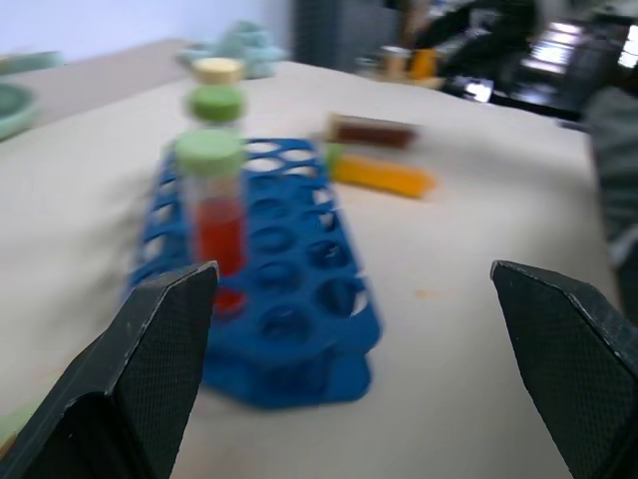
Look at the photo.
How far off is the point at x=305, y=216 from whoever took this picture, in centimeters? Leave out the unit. 27.5
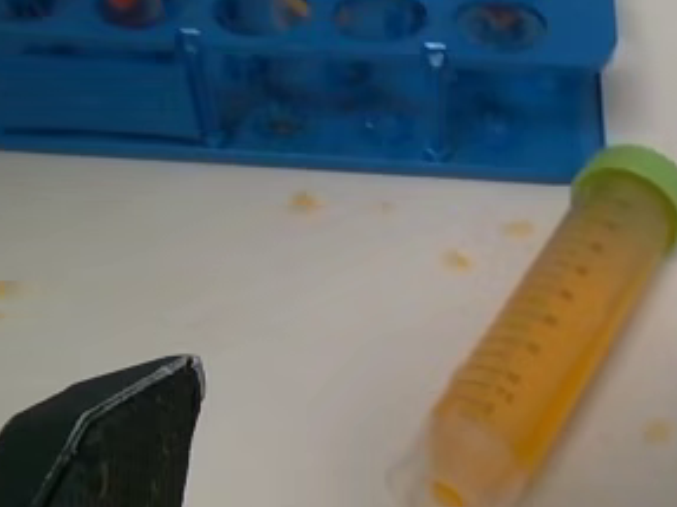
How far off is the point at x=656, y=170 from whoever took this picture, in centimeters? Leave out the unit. 24.6
